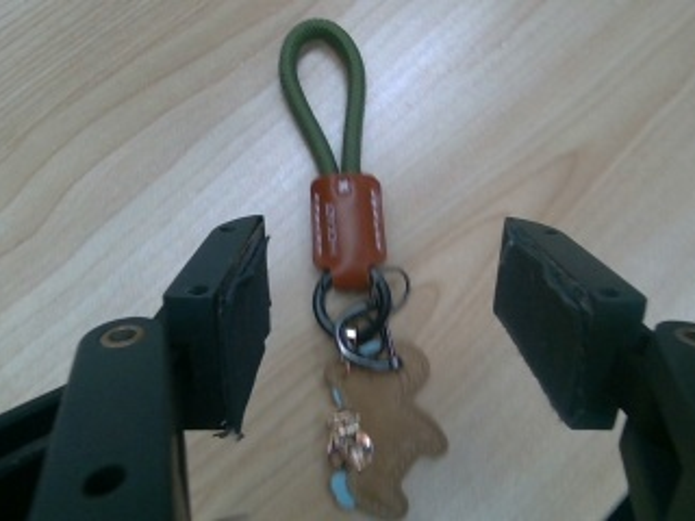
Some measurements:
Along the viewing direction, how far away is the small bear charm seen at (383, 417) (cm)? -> 16.3
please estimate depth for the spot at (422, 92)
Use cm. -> 18.6
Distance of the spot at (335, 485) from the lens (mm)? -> 158
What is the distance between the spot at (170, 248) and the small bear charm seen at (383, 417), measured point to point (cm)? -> 9.6
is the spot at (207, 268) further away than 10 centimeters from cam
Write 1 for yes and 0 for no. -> 0
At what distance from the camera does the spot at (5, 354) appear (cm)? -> 16.1
